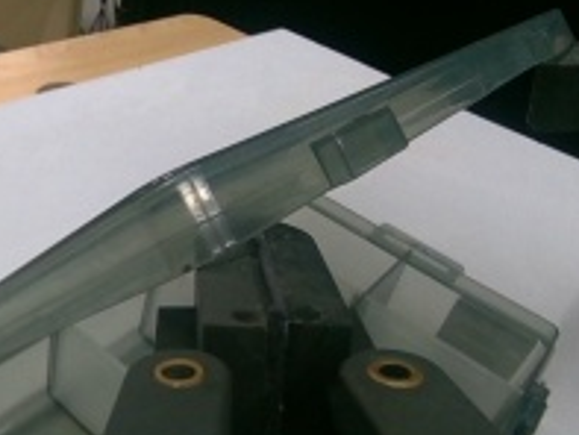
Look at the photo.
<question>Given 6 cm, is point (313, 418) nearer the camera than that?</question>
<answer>No.</answer>
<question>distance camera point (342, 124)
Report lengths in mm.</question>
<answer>117 mm.</answer>
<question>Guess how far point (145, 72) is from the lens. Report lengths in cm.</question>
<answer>46.9 cm.</answer>
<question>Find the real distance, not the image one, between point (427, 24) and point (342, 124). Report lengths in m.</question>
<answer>1.009 m.</answer>
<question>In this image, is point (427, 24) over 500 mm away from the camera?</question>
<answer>Yes.</answer>
